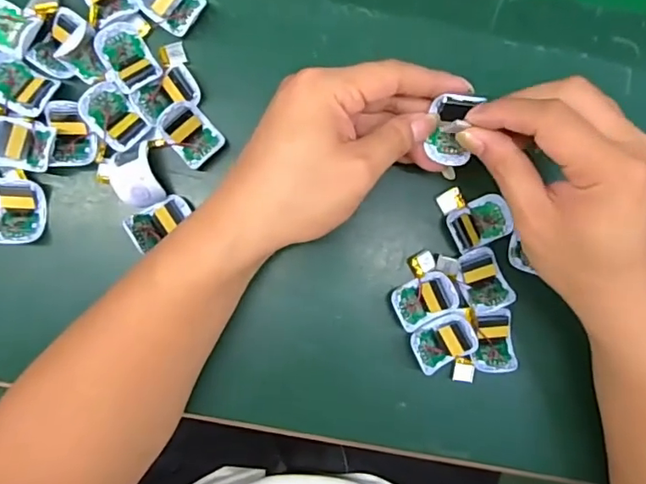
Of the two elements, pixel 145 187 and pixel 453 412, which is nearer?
pixel 145 187

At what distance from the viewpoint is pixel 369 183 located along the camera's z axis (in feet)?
0.926

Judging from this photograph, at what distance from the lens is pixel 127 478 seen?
332 millimetres

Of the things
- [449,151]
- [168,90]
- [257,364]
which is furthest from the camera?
[257,364]

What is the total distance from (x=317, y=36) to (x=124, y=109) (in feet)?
0.456

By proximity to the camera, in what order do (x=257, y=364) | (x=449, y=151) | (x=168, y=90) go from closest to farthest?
1. (x=449, y=151)
2. (x=168, y=90)
3. (x=257, y=364)

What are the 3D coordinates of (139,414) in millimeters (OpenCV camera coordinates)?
(-104, 98, 310)

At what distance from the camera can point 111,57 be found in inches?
13.93

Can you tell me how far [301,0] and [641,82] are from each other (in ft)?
0.807

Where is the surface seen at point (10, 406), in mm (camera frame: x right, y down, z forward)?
(-178, 94, 312)

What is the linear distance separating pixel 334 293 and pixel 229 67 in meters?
0.180

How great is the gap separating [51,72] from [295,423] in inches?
11.54

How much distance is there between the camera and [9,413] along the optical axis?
0.310 meters

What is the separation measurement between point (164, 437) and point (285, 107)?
217 mm

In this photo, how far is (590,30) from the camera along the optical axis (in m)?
0.379

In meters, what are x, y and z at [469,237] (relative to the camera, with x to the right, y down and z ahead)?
(0.100, -0.003, 0.367)

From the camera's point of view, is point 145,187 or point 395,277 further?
point 395,277

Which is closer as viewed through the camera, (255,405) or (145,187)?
(145,187)

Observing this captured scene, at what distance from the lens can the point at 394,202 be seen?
1.349 ft

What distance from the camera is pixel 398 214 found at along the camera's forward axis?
0.412 metres

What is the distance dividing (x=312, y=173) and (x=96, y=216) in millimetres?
184

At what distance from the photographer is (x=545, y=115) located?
10.55 inches

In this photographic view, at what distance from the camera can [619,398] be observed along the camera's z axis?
332mm
